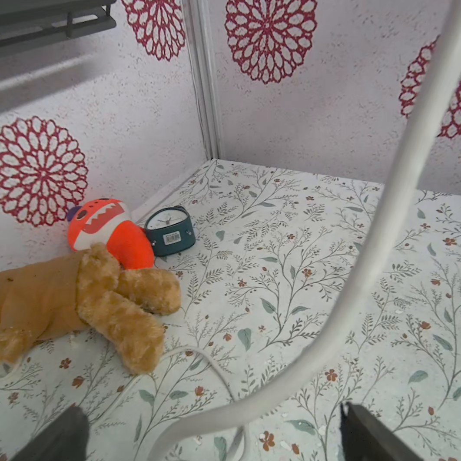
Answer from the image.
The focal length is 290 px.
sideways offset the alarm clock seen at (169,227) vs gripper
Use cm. left by 9.6
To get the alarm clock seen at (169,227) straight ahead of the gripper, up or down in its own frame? down
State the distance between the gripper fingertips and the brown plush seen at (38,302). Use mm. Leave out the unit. 368
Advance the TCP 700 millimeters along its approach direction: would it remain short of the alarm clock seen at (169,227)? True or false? False
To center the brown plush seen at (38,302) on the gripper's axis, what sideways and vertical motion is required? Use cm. left by 23.7 / down by 13.4
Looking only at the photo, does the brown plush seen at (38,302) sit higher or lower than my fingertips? Higher
